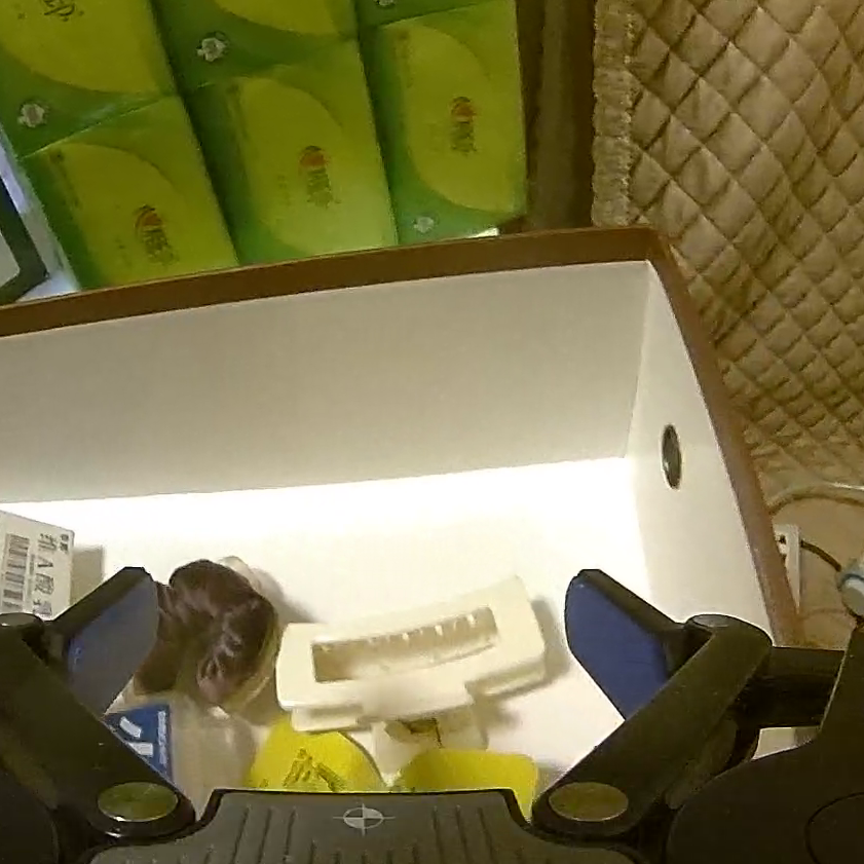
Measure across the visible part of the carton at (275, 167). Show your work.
Real span ≈ 7.8 cm
Edges: (216, 182), (376, 142)
Apparent span = √((376 − 216)² + (182 − 142)²) = 165 px
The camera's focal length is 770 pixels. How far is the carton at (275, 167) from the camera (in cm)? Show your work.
Distance from the camera = focal length × real span / apparent span = 770 × 7.8 / 165 = 36.4 cm
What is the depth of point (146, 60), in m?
0.287
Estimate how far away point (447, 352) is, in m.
0.252
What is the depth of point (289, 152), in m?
0.339
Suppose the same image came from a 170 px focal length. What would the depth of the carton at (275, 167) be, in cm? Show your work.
Distance from the camera = focal length × real span / apparent span = 170 × 7.8 / 165 = 8.0 cm
